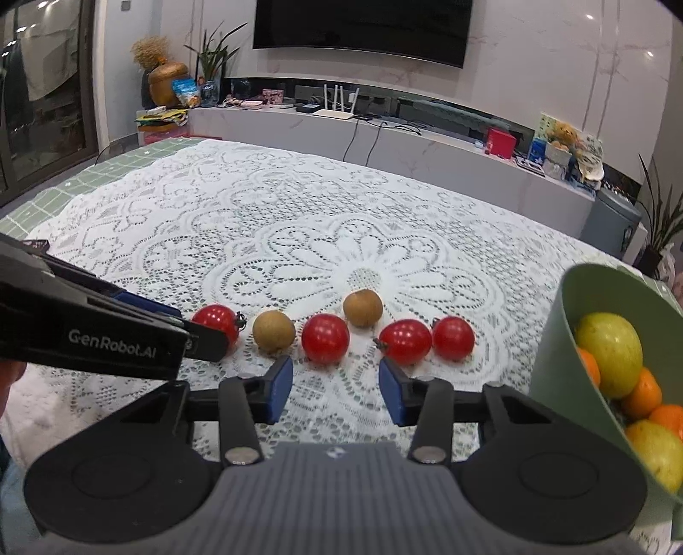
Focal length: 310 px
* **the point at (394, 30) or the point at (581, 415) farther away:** The point at (394, 30).
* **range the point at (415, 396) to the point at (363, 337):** 12.3 cm.
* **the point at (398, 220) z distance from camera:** 36.6 cm.
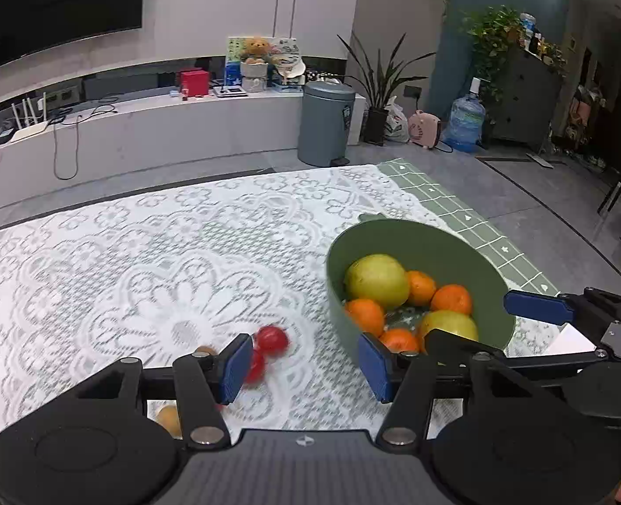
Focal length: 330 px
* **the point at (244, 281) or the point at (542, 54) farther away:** The point at (542, 54).
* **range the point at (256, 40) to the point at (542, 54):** 279.7 cm.
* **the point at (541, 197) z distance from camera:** 183.8 cm.
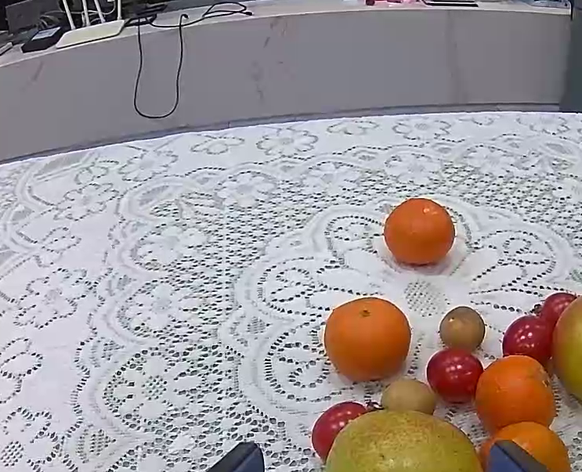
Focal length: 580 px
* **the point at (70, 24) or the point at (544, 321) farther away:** The point at (70, 24).
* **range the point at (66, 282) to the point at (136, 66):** 129.0 cm.
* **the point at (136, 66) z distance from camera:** 157.8 cm.
